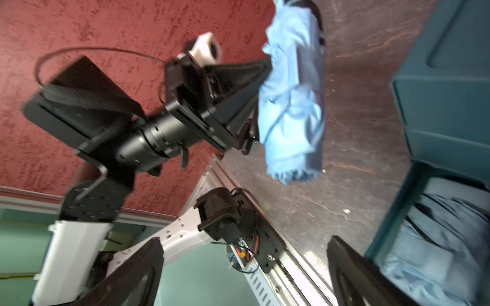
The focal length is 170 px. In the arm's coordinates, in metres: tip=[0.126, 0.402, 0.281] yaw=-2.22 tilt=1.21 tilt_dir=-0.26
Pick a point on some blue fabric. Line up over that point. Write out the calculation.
Blue fabric: pixel (291, 103)
Spot straight below the gripper: (372, 262)
Error right in the picture ≈ 0.034 m (measured parallel to the ground, though from here the point appears left of the landing spot)
Error up in the picture ≈ 0.097 m
Picture right, in the arm's axes = (cos(yaw), sin(yaw)) = (cos(-2.22), sin(-2.22)) = (-0.605, -0.797)
Picture up, in the arm's axes = (-sin(yaw), cos(yaw)) = (0.797, -0.605)
Move = error right × picture right + error up × picture up = 0.034 × (-0.605, -0.797) + 0.097 × (0.797, -0.605) = (0.057, -0.086) m
New position = tip + move = (0.126, 0.402) + (0.057, -0.086) = (0.183, 0.316) m
Length of the move = √(0.057² + (-0.086)²) = 0.103 m
Already lined up (within 0.02 m)? 0.103 ≥ 0.02, so no
